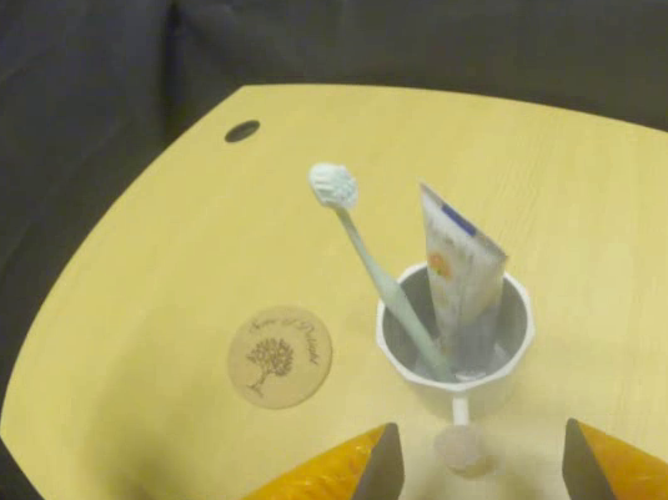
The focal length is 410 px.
The depth gap between the cup at <457, 339> and the farther coaster at <281, 357> is 11.8 centimeters.
The toothpaste at <461, 284> is at a depth of 15.0 centimeters.
The depth of point <500, 67> is 47.5 centimeters.
Measured from the camera, the farther of point <275, 146> and point <528, 177> is point <275, 146>.
Looking at point <391, 459> and point <654, 253>, what sits nearer the lens is point <391, 459>.
Judging by eye, point <167, 337> is 35.8 centimeters from the camera.
The Euclidean distance from the coaster at <281, 357> to the cup at <457, 339> measures 16.2 centimeters.
